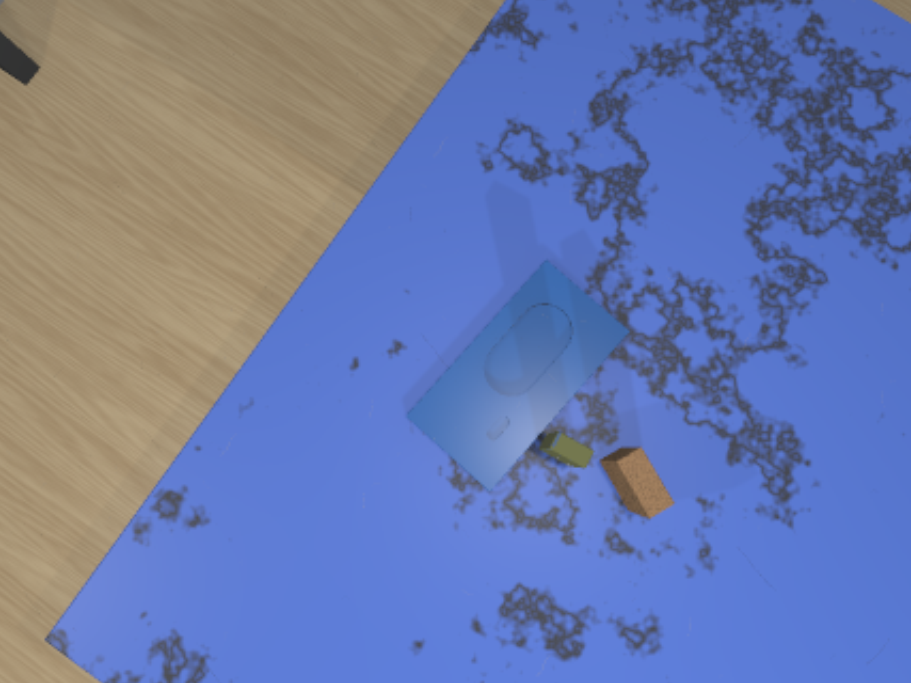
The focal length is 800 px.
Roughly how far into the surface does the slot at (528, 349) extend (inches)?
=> 0.3
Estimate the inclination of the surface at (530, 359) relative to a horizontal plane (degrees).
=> 0
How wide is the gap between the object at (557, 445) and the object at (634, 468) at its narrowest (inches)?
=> 0.9
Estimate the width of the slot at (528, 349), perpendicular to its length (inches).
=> 2.1
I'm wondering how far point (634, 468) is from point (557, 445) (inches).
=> 2.7
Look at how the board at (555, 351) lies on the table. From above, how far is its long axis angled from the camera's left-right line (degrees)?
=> 48
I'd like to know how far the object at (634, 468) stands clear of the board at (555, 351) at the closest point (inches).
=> 2.3
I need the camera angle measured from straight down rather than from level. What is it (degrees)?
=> 8
